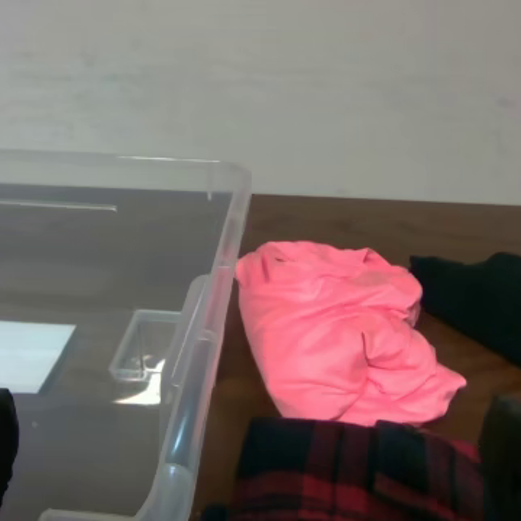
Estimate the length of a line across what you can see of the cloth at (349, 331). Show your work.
True span: about 12.6 cm
Opposite edges: (261, 373), (419, 299)
Span in pixels = sqrt((419 - 261)^2 + (373 - 299)^2) = 174 px
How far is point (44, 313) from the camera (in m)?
0.372
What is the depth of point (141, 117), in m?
0.563
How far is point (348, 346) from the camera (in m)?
0.296
